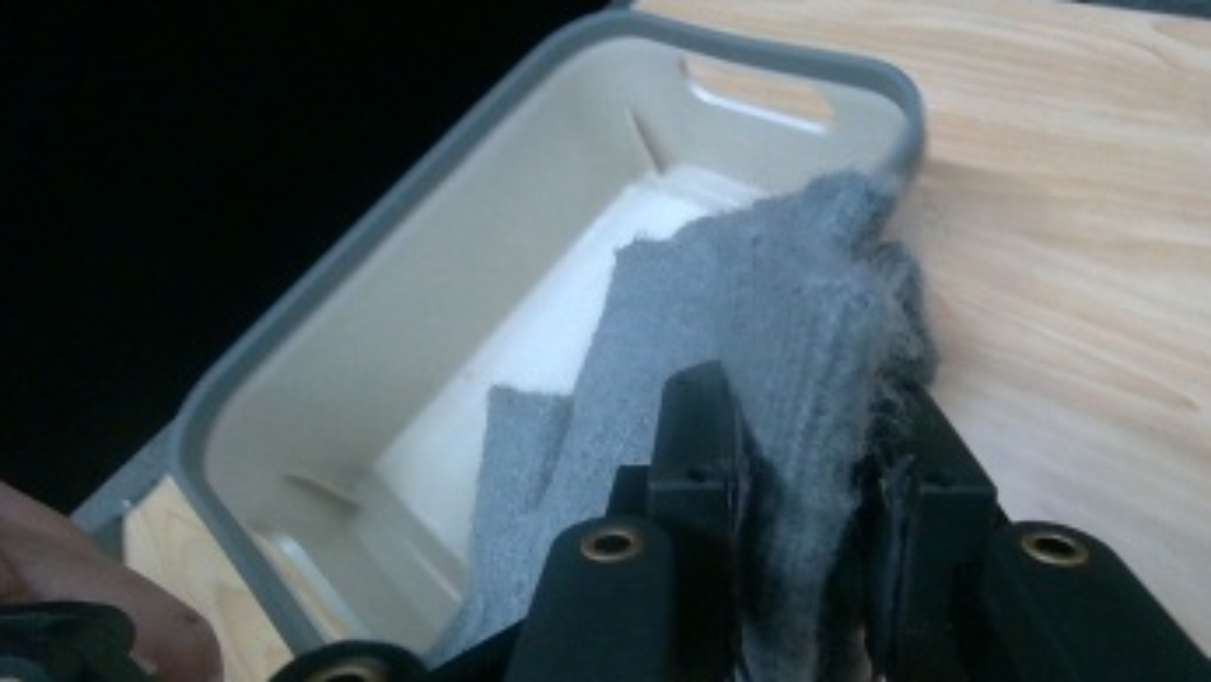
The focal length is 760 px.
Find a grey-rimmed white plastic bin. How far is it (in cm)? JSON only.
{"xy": [659, 120], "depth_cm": 37.4}
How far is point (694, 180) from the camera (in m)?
0.390
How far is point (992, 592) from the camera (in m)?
0.069
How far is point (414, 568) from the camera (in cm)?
31.9
